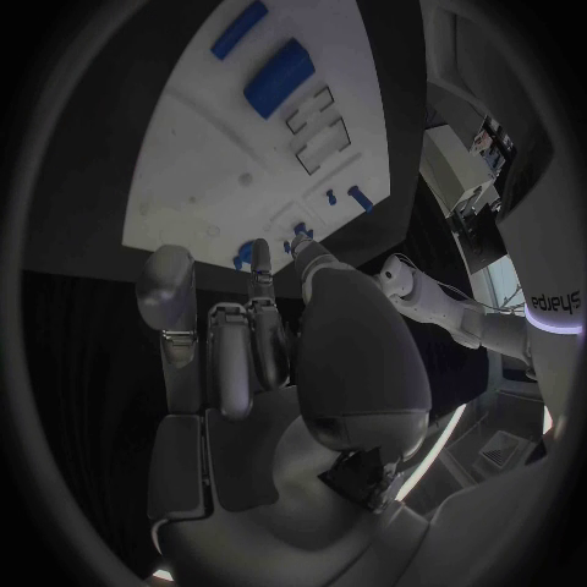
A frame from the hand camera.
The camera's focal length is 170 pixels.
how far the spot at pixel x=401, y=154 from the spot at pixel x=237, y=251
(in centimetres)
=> Around 35.7 centimeters.
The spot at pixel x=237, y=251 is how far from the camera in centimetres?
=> Around 32.3 centimeters.
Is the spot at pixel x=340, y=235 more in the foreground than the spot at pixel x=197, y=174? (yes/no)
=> No.
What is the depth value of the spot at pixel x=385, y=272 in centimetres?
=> Around 38.5 centimeters.
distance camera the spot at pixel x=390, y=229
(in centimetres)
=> Around 48.2 centimeters.
